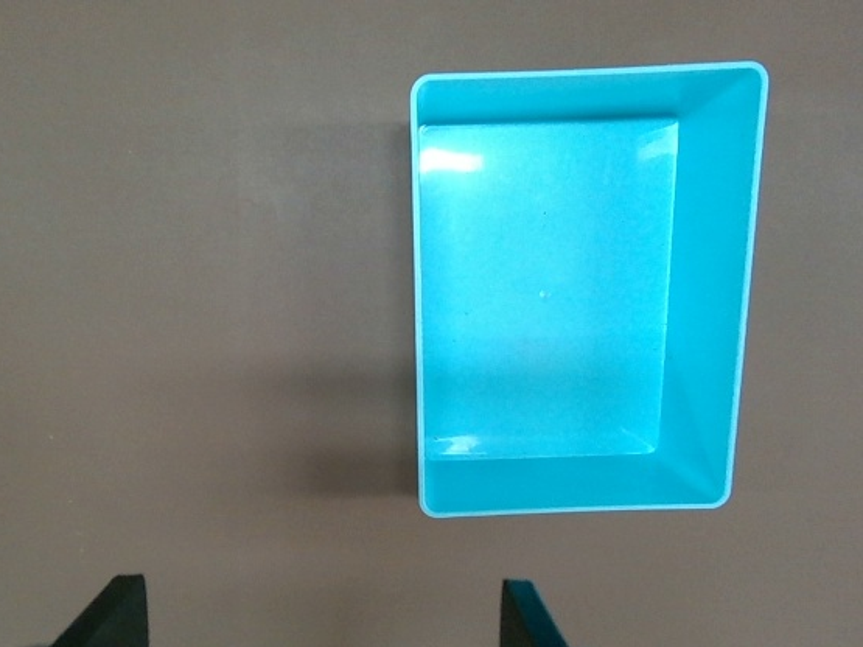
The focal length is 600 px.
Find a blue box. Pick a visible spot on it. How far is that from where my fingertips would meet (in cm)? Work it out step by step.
Where the fingertips would meet: at (329, 594), depth ~ 16.4 cm
Blue box: at (585, 198), depth ~ 51.3 cm
Ahead = object depth - fingertip depth = 51.3 - 16.4 = 34.9 cm
Right of the fingertips ~ 19.6 cm
Down from the fingertips ~ -21.2 cm
Distance = sqrt(ahead**2 + right**2 + down**2) = sqrt(34.9**2 + 19.6**2 + (-21.2)**2) = 45.3 cm
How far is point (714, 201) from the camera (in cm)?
46.0
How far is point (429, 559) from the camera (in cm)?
57.9
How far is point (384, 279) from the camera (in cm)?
52.8
